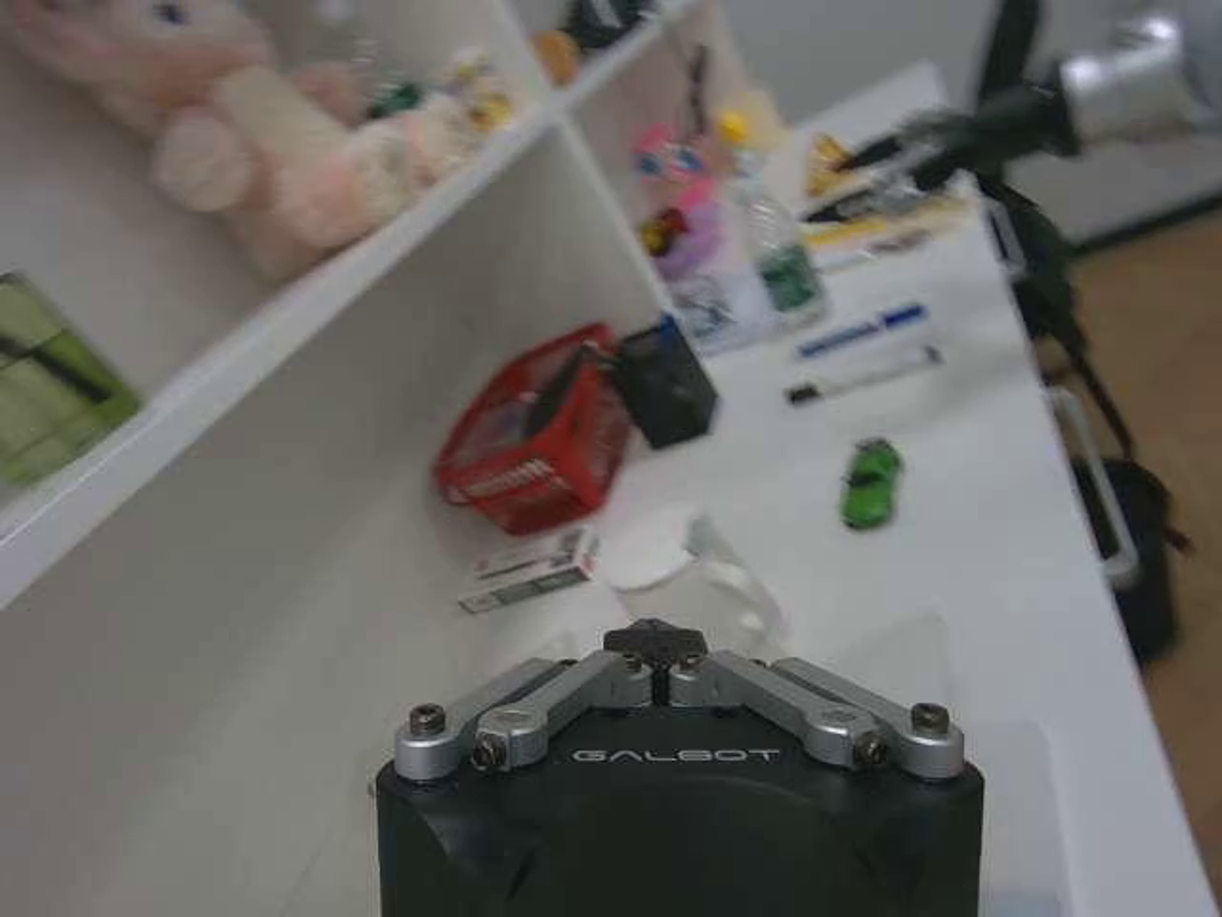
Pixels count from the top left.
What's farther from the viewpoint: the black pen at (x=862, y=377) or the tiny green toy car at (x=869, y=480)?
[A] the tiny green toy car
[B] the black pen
B
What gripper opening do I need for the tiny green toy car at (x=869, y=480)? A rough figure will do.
4 centimeters.
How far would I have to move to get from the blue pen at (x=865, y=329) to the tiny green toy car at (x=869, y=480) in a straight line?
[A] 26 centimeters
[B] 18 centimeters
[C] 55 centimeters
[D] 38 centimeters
A
